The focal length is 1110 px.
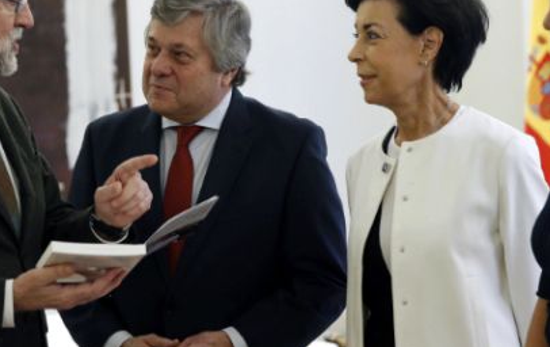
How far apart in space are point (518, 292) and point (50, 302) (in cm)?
100

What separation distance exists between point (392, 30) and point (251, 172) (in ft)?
1.53

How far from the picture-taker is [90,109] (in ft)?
15.5

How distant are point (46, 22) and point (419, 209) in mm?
2625

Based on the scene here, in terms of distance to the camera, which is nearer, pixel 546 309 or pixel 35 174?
pixel 546 309

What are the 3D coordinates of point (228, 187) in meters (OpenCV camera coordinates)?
(-0.10, 0.03, 2.47)

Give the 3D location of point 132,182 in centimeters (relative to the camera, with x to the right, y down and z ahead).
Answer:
(-30, 2, 232)

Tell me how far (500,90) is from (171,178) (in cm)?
355

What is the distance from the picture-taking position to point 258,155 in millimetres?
2509

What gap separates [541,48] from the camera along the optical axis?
5317 mm

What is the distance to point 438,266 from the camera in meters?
2.33

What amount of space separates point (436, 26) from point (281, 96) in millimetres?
2875

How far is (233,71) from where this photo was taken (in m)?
2.59

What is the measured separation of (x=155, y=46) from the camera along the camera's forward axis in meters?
2.56

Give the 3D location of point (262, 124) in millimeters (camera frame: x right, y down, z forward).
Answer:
(-29, -113, 2551)

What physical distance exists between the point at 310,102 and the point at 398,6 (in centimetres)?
300

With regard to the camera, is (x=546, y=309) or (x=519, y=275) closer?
(x=546, y=309)

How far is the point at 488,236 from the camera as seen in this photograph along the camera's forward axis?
2375mm

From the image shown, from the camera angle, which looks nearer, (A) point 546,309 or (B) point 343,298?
(A) point 546,309

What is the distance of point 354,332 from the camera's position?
97.4 inches

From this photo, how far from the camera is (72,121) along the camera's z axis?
4.67 metres
